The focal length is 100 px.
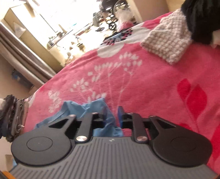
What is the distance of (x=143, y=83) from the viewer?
188 millimetres

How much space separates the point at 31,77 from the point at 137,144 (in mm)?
1620

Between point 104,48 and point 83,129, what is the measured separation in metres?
0.34

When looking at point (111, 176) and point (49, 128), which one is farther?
point (49, 128)

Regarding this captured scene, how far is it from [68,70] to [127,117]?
0.38 metres

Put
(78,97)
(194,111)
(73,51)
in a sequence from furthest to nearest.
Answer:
(73,51) → (78,97) → (194,111)

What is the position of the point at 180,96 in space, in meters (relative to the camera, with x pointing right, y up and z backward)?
(0.110, -0.011, -0.139)

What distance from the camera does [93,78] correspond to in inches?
10.78

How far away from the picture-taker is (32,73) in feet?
3.81

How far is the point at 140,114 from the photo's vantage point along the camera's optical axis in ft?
0.52

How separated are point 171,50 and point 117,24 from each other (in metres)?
1.45

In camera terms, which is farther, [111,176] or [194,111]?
[194,111]

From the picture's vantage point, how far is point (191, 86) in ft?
0.45

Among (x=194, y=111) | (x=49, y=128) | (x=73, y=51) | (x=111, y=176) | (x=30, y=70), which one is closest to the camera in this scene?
(x=111, y=176)

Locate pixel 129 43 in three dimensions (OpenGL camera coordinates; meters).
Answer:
(0.053, 0.142, -0.290)

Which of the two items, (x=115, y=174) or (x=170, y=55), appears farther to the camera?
(x=170, y=55)

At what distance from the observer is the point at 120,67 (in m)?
0.24

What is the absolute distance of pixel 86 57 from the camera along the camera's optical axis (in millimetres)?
373

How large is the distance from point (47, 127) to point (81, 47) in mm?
2491

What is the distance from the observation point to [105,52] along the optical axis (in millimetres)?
326

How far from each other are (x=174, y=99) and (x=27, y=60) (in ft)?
5.44

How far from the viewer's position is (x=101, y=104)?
0.18m

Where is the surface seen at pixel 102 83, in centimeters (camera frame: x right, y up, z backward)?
(-2.3, 1.5, -24.3)
